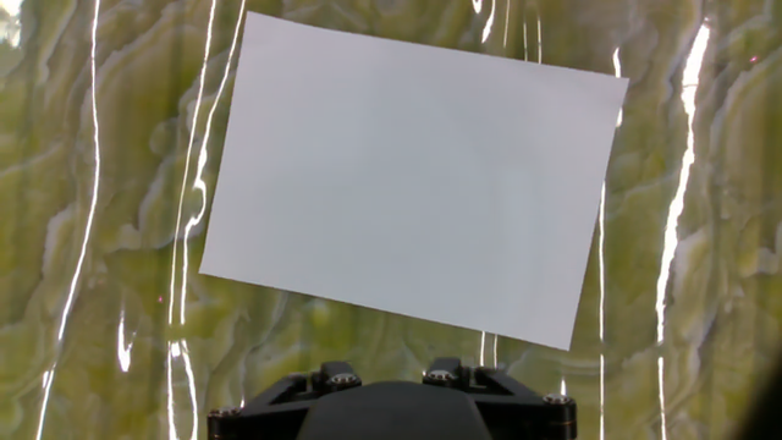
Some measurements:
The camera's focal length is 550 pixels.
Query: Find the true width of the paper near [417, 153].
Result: 0.214 meters.
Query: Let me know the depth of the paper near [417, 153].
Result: 0.441 meters.
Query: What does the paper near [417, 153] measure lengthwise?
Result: 0.302 meters.
